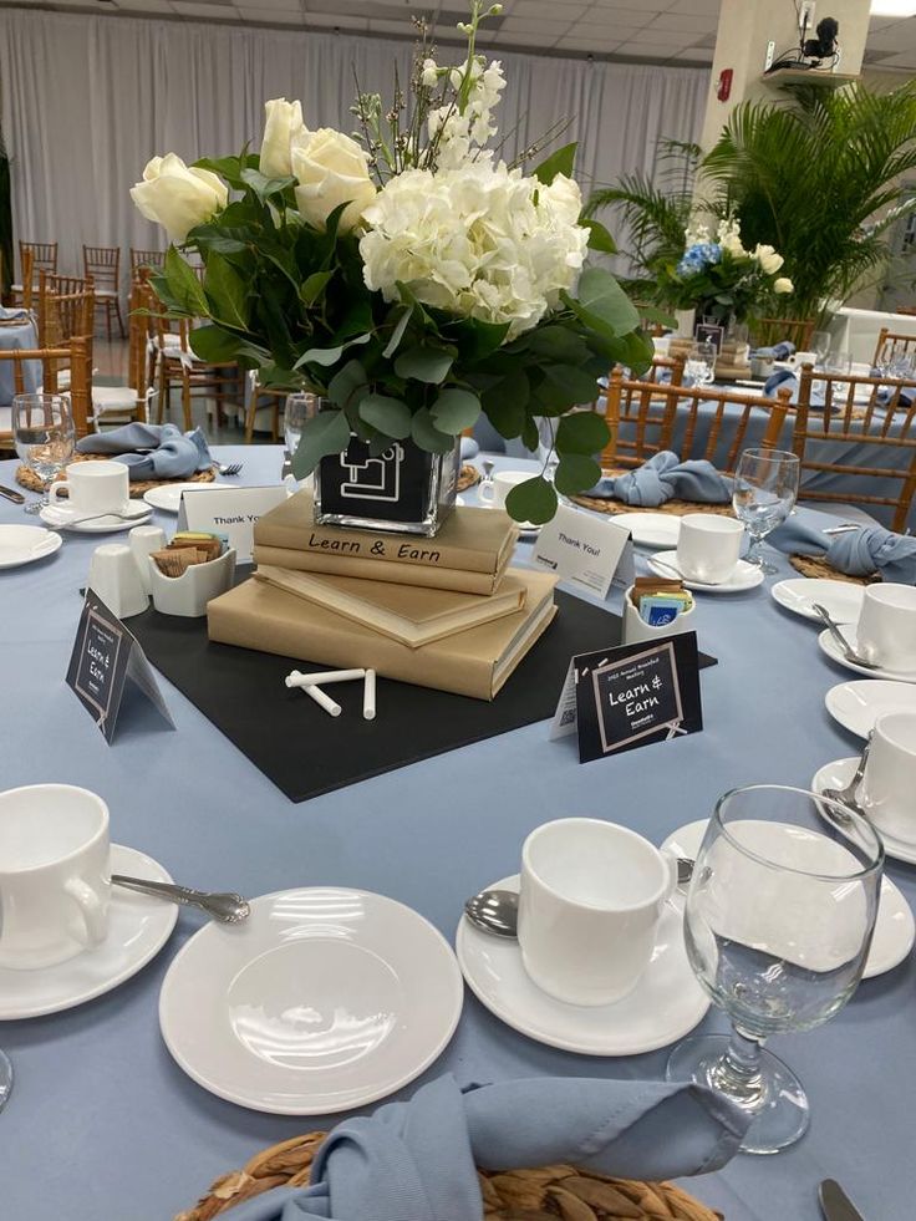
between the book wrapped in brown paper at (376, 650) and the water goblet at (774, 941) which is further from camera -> the book wrapped in brown paper
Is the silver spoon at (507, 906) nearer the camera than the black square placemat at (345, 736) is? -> yes
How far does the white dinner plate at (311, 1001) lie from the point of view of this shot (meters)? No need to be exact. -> 0.68 meters
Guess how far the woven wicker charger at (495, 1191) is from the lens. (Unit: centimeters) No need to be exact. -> 55 centimeters
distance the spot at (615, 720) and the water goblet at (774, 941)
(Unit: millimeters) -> 325 millimeters
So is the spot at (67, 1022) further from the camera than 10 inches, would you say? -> yes
